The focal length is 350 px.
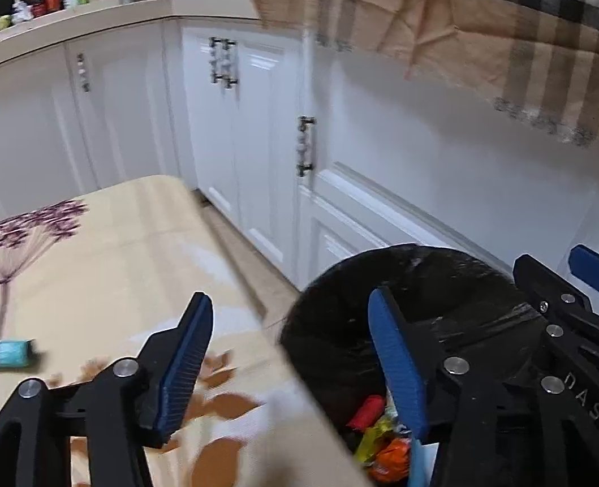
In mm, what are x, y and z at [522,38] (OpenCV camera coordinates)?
(199, -173, 217)

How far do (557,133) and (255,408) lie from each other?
32.2cm

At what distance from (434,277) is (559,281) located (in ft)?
0.79

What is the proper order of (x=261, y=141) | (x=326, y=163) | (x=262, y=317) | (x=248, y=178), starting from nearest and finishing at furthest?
(x=262, y=317)
(x=326, y=163)
(x=261, y=141)
(x=248, y=178)

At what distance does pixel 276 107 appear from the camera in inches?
25.28

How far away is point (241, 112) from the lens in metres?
0.76

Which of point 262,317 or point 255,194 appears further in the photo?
point 255,194

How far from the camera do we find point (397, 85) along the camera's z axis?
1.351ft

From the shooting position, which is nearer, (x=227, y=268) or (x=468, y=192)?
(x=227, y=268)

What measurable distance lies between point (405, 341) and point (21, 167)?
1.10 metres

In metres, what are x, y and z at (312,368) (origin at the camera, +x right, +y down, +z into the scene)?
(0.012, 0.116, 0.308)

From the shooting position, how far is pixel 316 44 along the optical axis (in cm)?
48.8

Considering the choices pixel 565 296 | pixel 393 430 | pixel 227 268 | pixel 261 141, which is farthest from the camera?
pixel 261 141

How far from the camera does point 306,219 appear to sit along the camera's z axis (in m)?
0.72

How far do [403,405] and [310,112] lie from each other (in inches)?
22.02

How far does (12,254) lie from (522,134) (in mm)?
512

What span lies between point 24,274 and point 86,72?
0.82m

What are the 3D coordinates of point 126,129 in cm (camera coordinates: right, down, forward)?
(-53.3, -34.2, 93.3)

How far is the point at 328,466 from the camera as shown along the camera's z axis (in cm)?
13.5

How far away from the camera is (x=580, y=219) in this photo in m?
0.28

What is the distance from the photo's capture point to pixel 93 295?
20.3cm

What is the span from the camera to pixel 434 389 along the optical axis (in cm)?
7.4

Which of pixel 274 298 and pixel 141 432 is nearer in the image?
pixel 141 432
